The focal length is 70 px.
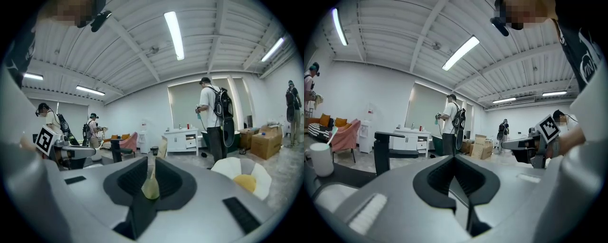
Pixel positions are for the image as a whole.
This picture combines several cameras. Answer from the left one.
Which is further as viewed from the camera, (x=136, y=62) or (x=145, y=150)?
(x=145, y=150)

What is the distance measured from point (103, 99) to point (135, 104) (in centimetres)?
239.4

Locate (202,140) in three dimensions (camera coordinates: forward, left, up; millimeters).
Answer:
(2153, -1701, -658)

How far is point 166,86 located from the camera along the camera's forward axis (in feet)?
8.984

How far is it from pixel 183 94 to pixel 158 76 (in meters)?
1.175

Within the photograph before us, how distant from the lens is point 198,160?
61.12 inches

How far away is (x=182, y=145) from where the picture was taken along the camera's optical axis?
1.981m

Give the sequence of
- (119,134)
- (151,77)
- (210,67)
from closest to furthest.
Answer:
(210,67), (151,77), (119,134)

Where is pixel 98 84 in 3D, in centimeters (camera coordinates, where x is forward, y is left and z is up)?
(212.3, 206.9, 139.0)

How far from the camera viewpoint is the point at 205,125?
2223mm

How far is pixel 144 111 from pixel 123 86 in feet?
4.938

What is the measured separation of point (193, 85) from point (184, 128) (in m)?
1.711

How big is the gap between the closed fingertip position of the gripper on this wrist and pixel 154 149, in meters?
2.478

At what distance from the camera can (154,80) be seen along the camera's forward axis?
2.687m

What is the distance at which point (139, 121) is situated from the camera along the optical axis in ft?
10.411

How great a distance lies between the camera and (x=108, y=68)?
1725 millimetres

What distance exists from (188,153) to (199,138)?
62.5cm

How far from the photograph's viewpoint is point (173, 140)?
2.082m

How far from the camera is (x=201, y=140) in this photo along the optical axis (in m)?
2.164

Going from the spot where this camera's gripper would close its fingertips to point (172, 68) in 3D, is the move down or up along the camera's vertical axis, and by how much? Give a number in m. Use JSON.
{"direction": "up", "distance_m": 1.926}

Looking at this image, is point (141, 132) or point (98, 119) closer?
point (141, 132)

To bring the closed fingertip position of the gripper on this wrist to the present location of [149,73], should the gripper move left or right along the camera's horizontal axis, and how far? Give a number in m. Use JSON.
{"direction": "left", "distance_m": 0.153}

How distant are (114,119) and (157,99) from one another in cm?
268.3

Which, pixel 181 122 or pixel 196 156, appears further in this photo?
pixel 181 122

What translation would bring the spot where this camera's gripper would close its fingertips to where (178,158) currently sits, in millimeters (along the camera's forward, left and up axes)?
(1806, -743, -1024)

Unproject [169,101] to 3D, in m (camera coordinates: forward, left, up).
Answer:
(2.696, -0.643, 0.775)

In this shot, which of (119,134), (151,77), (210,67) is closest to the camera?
(210,67)
